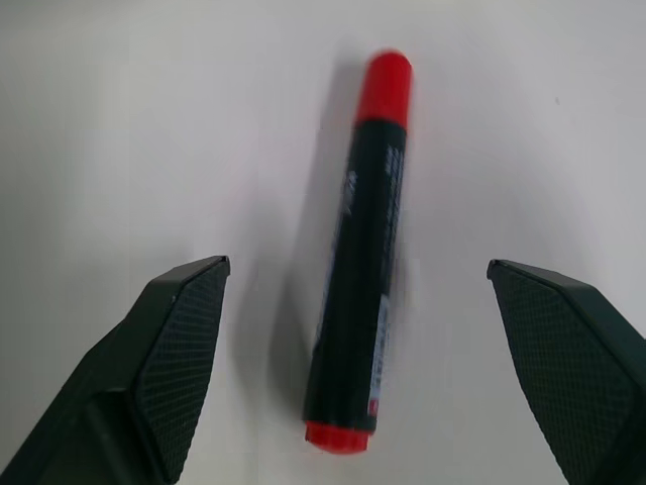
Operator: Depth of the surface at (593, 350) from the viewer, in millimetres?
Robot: 63 mm
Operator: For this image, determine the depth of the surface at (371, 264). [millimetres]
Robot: 113 mm
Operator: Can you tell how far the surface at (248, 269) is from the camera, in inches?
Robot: 5 in
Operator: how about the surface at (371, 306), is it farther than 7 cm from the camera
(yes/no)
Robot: yes
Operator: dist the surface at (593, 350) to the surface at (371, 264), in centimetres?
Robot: 6 cm
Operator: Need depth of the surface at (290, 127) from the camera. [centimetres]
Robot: 14 cm
